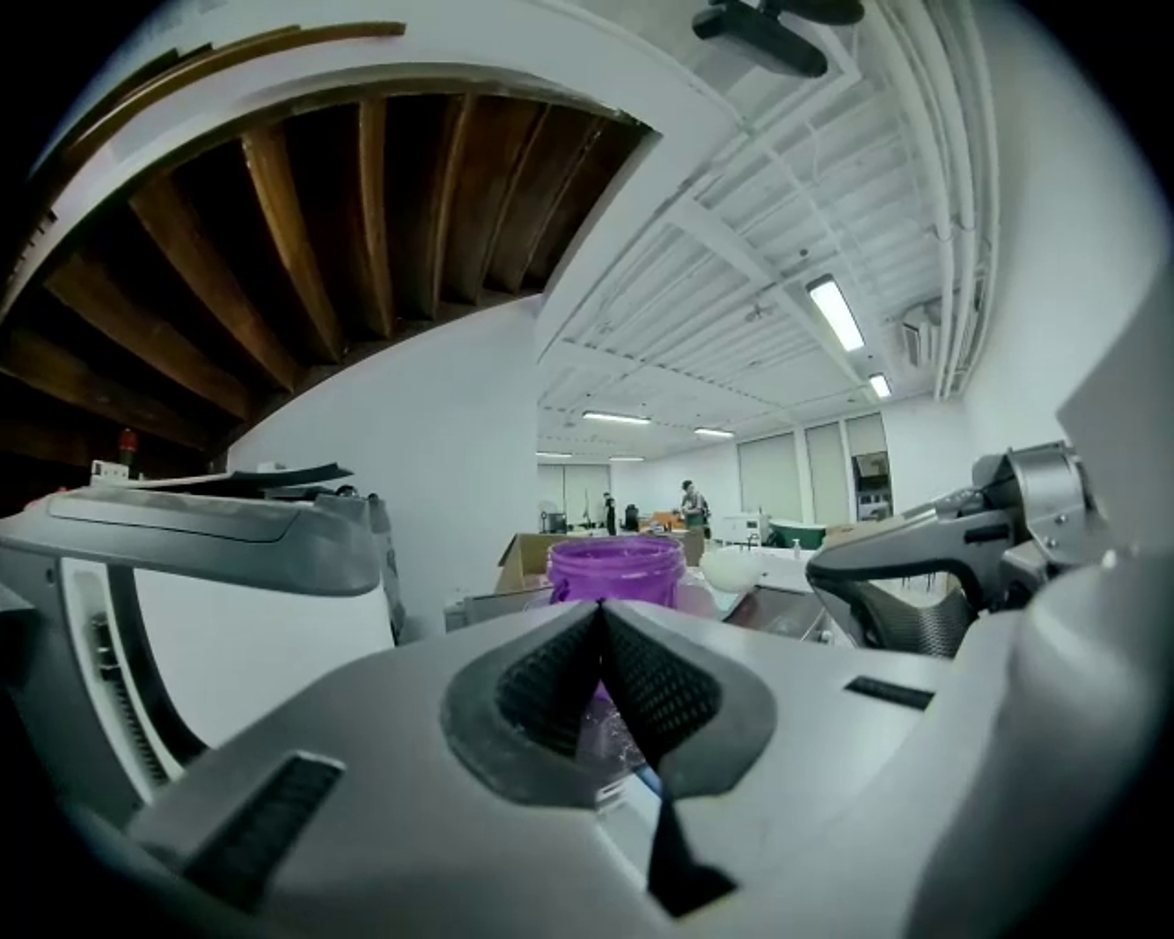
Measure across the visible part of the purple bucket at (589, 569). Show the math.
Real span ≈ 14.6 cm
Edge pixels: (549, 572), (683, 572)
Apparent span = 683 - 549 = 134 px
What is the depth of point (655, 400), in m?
3.978
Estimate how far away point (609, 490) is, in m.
5.885
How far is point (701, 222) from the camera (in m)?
1.112
